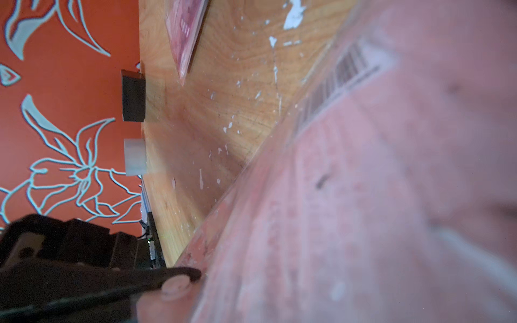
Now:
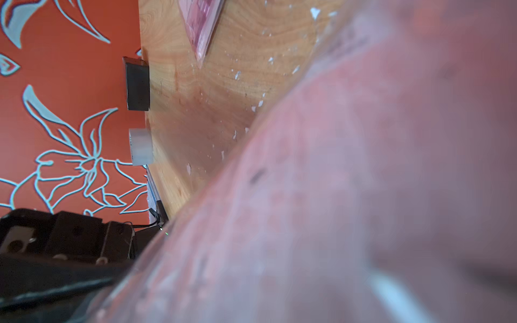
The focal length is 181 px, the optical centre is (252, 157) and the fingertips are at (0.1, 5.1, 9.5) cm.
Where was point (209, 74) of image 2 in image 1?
[191, 92]
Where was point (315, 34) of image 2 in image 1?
[273, 61]
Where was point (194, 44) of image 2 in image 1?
[177, 63]
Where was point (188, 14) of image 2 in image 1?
[172, 33]
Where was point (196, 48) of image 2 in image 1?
[179, 67]
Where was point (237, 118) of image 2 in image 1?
[212, 137]
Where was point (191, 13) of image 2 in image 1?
[174, 33]
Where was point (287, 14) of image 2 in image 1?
[251, 41]
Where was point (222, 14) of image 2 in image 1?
[200, 35]
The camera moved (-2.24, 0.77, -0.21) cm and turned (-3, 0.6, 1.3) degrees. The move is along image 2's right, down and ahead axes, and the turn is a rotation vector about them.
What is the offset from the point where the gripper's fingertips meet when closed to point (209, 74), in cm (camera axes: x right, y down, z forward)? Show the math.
In image 1: (191, 92)
Lens distortion: small
Corrected for the turn = (191, 92) rotated by (3, -0.6, -1.3) degrees = (186, 82)
Shift in x = 186 - 209 = -23 px
Pixels from centre = 186 - 252 = -66 px
Depth = (focal length * move right - pixels from centre * move ahead) / shift = (181 * (-2.24) - (-66) * (-0.21)) / (-23) = (-405.44 - 13.86) / (-23) = -419.3 / (-23) = 18.2 cm
Right of the camera ≈ -4.3 cm
Down from the camera ≈ -7.7 cm
From the fingertips = (right, down, depth) - fingertips = (-4.3, -7.7, 18.2) - (0.1, 5.1, 9.5) = (-4.4, -12.8, 8.7) cm
Between the fingers? no
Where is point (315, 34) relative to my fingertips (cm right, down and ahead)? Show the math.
In image 1: (273, 61)
Lens distortion: small
Corrected for the turn = (273, 61) rotated by (3, -0.6, -1.3) degrees = (269, 48)
Shift in x = 269 - 315 = -46 px
Pixels from centre = 269 - 252 = 17 px
Depth = (focal length * move right - pixels from centre * move ahead) / shift = (181 * (-2.24) - 17 * (-0.21)) / (-46) = (-405.44 - (-3.57)) / (-46) = -401.87 / (-46) = 8.7 cm
Right of the camera ≈ 3.0 cm
Down from the camera ≈ -5.5 cm
From the fingertips = (right, down, depth) - fingertips = (3.0, -5.5, 8.7) - (0.1, 5.1, 9.5) = (2.9, -10.6, -0.8) cm
Between the fingers? no
